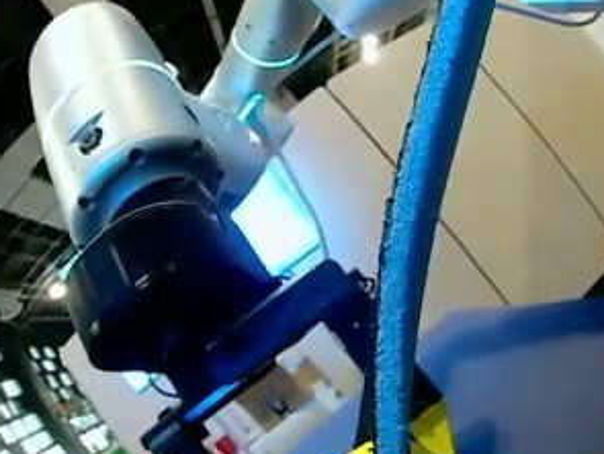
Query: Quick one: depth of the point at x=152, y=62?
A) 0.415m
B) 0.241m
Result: B
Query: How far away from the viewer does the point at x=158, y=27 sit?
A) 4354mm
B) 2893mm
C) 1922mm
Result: A
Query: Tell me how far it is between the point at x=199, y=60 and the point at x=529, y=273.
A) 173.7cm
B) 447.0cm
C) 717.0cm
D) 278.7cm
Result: B
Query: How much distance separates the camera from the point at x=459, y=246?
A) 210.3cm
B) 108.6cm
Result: A
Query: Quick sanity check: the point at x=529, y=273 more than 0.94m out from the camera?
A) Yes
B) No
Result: A
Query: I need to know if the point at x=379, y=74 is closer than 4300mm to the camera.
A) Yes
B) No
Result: A
